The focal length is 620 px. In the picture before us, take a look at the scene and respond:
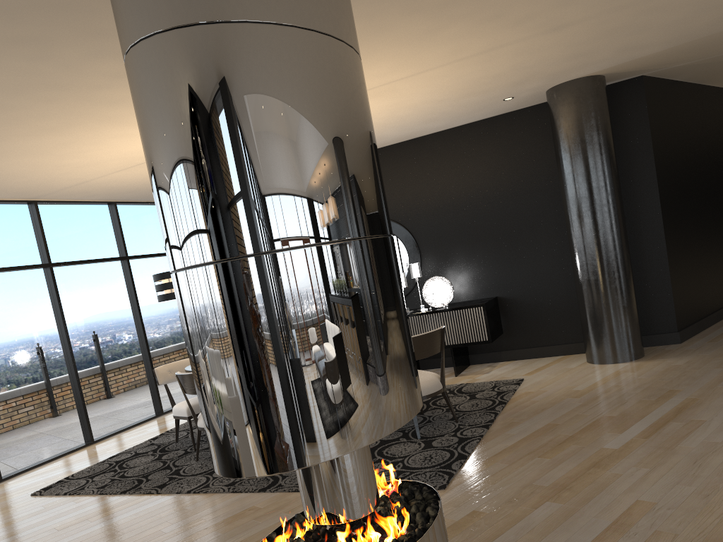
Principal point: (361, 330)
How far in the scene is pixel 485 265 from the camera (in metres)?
7.16

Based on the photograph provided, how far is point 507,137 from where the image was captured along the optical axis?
6817 mm

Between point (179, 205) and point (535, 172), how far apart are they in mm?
5806

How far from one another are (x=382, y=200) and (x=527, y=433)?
2943mm

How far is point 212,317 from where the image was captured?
166cm

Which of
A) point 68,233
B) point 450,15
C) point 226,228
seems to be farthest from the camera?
point 68,233

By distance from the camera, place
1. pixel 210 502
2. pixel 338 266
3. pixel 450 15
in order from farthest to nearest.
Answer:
1. pixel 210 502
2. pixel 450 15
3. pixel 338 266

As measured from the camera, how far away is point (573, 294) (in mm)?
6812

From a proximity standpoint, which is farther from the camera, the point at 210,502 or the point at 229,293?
the point at 210,502

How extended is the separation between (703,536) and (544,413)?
7.38ft

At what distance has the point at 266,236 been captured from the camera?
64.7 inches

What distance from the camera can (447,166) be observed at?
714 centimetres

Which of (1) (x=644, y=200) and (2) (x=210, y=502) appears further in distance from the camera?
(1) (x=644, y=200)

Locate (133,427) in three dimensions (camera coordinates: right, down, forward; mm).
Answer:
(-2761, 1168, 7534)

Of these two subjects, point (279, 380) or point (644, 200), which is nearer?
point (279, 380)

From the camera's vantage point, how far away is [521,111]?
22.0 ft

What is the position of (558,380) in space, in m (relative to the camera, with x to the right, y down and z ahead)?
(1.86, 0.47, 5.89)

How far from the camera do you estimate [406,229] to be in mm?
7456

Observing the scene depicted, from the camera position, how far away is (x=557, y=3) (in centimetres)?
378

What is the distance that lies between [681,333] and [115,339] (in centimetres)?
637

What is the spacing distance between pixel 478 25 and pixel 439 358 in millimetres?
4315

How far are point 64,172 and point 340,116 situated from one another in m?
4.77

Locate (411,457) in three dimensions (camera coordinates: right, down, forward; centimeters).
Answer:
(35, 89, 438)
